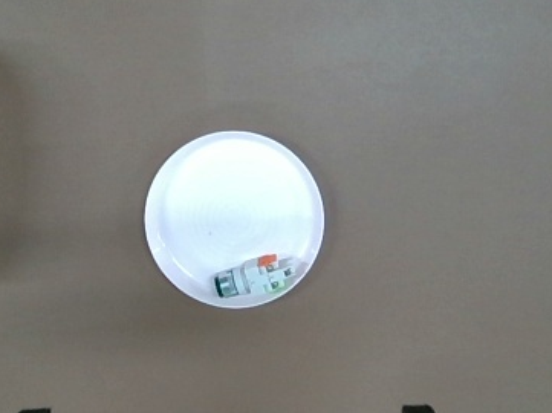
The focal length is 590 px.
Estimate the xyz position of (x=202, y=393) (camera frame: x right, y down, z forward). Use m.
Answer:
(-0.082, 0.208, 0.656)

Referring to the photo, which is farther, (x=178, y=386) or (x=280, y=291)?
(x=178, y=386)

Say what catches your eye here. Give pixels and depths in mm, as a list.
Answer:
- pink plate (219, 199): 618 mm

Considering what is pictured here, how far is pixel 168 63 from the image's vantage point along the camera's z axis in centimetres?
60.4

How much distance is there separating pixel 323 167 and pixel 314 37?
13.3cm

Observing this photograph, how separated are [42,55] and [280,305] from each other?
14.24 inches

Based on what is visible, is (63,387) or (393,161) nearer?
(393,161)

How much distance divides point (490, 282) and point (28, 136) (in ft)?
1.683

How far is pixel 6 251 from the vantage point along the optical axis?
2.083 ft

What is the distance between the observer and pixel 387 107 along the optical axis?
0.609 m

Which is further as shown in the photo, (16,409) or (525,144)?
(16,409)

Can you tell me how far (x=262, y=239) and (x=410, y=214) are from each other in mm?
158

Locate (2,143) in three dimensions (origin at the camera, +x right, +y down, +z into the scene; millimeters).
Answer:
(-289, -67, 618)

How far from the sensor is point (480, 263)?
632 mm

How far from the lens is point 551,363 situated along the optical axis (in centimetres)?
64.7

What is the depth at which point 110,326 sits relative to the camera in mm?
646

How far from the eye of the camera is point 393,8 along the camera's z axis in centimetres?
59.4

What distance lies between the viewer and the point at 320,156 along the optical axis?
61.7cm
